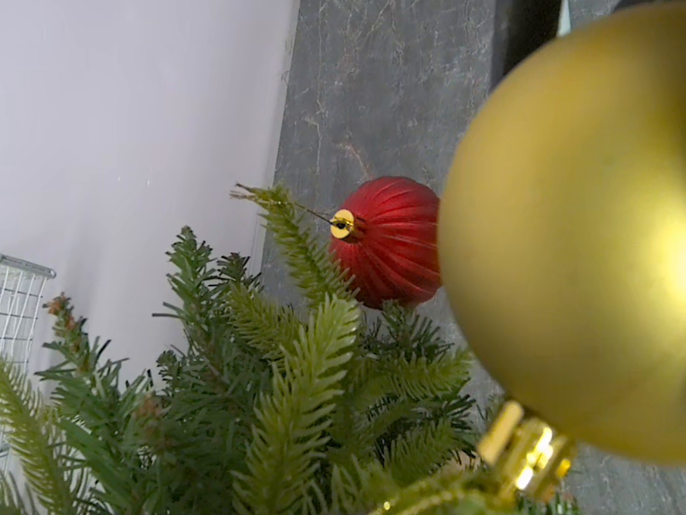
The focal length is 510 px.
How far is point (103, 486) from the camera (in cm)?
17.1
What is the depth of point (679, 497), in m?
0.314
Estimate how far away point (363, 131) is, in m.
0.540
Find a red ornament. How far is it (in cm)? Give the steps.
Location: (385, 224)
Edges: (383, 177), (385, 301)
Apparent size = sqrt((385 - 383)^2 + (301 - 177)^2) = 124 px
Actual size ≈ 5.0 cm
Distance from the camera = focal length * actual size / apparent size = 510 * 5.0 / 124 = 20.6 cm
